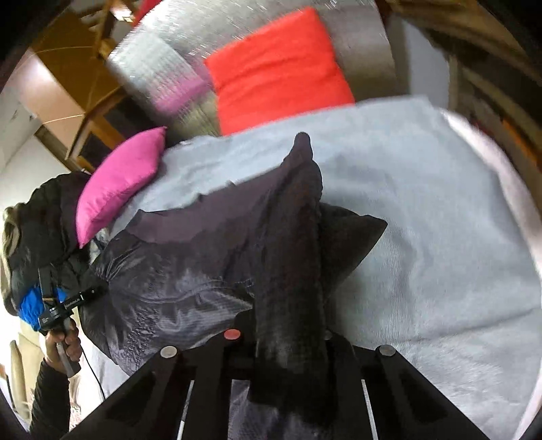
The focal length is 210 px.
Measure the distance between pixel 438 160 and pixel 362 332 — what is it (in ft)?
0.81

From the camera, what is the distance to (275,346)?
7.4 centimetres

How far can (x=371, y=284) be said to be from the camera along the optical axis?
0.18 m

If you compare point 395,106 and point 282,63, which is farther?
point 282,63

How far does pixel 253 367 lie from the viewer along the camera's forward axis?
7.0 cm

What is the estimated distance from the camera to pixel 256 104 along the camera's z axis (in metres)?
0.43

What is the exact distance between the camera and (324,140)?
317 mm

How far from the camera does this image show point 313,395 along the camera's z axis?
5.7 cm

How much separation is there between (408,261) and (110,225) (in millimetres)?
744

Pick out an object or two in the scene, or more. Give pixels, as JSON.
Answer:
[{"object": "garment", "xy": [190, 270]}, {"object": "dark jacket", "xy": [44, 216]}]

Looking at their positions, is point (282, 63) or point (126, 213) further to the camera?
point (126, 213)

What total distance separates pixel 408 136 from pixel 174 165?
49.7 cm

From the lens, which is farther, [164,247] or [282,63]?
[282,63]

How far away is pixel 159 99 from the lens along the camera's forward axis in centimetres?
62.1

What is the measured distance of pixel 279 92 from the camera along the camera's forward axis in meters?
0.41

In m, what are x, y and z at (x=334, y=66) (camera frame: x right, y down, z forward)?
(0.149, -0.430, 0.370)

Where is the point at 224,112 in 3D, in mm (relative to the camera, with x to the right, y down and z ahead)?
(-136, -342, 481)

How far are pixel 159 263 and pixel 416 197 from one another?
358mm
